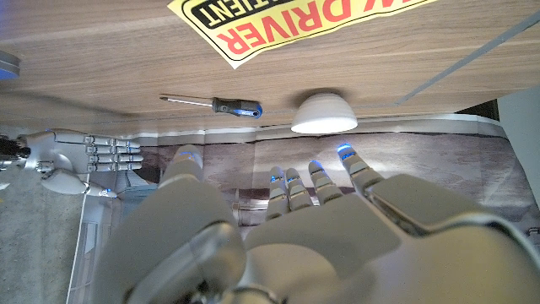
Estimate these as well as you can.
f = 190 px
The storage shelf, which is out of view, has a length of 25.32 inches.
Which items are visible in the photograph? A screwdriver, a white bowl, a yellow sign with red and black print, and two robotic hands are visible.
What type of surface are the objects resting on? The objects are resting on a surface with a wood-grain finish.
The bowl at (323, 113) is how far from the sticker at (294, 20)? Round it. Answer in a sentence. I'd say 19 centimetres.
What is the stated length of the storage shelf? 25.32 inches
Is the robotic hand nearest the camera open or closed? The hand nearest the camera is open, with its fingers extended.
